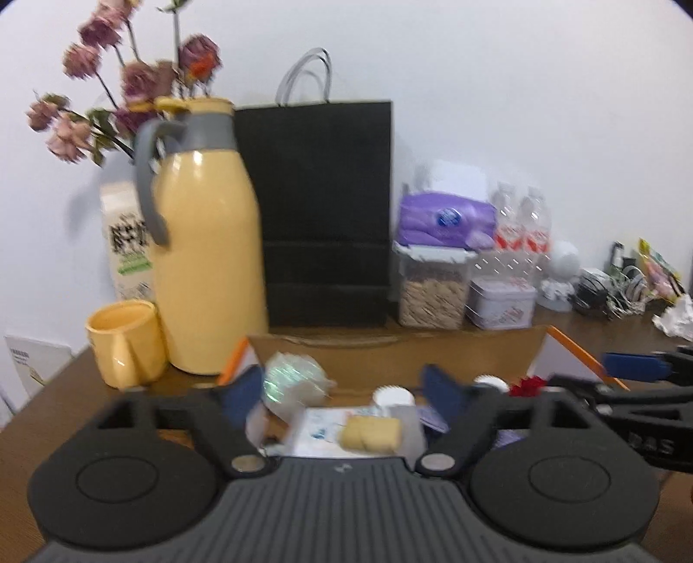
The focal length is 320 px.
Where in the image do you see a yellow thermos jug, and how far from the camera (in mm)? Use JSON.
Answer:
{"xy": [203, 260], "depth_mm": 309}

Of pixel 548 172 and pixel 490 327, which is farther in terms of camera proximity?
pixel 548 172

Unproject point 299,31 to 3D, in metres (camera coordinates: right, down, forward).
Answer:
(-0.079, -0.452, 0.431)

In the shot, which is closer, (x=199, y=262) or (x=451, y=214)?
(x=199, y=262)

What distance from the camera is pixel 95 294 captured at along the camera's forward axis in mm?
583

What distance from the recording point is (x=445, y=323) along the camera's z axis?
1.508 ft

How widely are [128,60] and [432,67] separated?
1.976ft

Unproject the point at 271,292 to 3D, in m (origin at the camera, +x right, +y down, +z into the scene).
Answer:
(-0.107, 0.004, 0.468)

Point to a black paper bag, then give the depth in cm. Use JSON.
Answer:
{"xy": [320, 208], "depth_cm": 43.3}

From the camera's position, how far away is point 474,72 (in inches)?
17.86

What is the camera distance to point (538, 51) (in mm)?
425

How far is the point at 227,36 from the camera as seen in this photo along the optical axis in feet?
1.399

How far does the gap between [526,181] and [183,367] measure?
63.6 centimetres

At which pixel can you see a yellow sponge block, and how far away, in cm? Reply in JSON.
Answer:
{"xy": [370, 433], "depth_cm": 15.9}

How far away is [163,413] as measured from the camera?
0.078 m

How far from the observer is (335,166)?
413 mm

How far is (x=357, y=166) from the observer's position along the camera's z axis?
41.1 centimetres

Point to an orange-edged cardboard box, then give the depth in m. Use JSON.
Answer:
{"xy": [567, 342], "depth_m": 0.272}

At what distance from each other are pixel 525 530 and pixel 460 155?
22.51 inches

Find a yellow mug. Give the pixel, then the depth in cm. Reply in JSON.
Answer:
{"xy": [123, 342], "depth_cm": 27.1}

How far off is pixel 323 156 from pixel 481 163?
0.293 meters

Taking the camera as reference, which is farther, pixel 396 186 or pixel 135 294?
pixel 396 186
